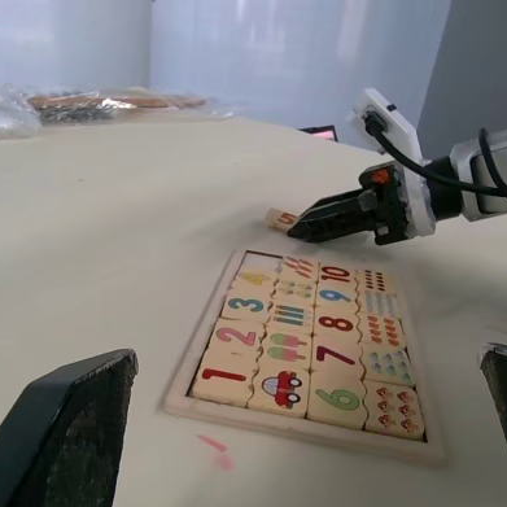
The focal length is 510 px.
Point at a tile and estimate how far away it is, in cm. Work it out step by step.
Location: (393, 407)
Edge pixels: (364, 405), (421, 415)
Apparent span = √((421 − 364)² + (415 − 405)²) = 58 px
Physical span ≈ 2.8 cm
Distance from the camera = focal length × physical span ÷ apparent span = 510 × 2.8 ÷ 58 = 24.6 cm
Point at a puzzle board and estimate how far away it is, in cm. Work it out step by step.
Location: (304, 350)
Edge pixels: (198, 325), (423, 370)
Apparent span = √((423 − 198)² + (370 − 325)²) = 229 px
Physical span ≈ 12.9 cm
Distance from the camera = focal length × physical span ÷ apparent span = 510 × 12.9 ÷ 229 = 28.7 cm
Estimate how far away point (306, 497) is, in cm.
19.7
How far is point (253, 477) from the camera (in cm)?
20.1
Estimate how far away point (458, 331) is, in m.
0.336
